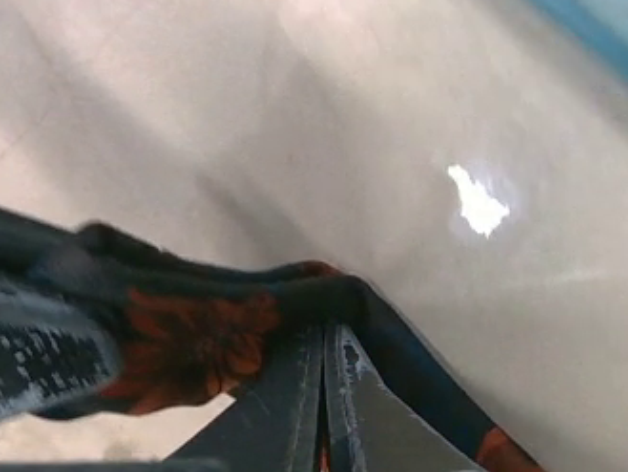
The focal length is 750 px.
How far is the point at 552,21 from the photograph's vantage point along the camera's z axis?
126 millimetres

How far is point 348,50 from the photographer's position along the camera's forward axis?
0.481 feet

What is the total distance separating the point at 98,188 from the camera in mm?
185

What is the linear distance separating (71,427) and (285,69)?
0.377 ft

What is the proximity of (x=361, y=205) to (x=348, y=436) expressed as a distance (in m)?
0.068

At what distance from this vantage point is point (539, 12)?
0.127 metres

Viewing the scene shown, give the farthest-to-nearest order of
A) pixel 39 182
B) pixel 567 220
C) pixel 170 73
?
1. pixel 39 182
2. pixel 170 73
3. pixel 567 220

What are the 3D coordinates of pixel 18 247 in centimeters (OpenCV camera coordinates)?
(-3.8, 0.1, 9.7)

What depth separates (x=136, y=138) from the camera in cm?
17.7

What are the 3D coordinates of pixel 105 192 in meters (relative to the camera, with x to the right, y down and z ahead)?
(-0.051, -0.011, 0.184)

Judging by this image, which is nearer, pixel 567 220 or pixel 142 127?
pixel 567 220

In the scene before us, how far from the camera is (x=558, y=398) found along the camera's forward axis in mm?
134

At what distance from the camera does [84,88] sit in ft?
0.601

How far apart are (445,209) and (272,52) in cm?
4.9

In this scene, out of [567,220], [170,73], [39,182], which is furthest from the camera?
[39,182]

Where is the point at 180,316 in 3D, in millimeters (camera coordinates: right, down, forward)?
(-20, 12, 111)

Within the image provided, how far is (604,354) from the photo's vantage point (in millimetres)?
129

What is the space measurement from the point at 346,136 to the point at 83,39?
75 millimetres

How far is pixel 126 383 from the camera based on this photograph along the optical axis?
10.8cm

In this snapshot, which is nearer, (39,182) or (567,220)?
(567,220)

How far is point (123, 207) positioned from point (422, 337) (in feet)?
0.264

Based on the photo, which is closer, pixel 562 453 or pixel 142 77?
pixel 562 453

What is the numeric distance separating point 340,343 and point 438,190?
0.112 ft
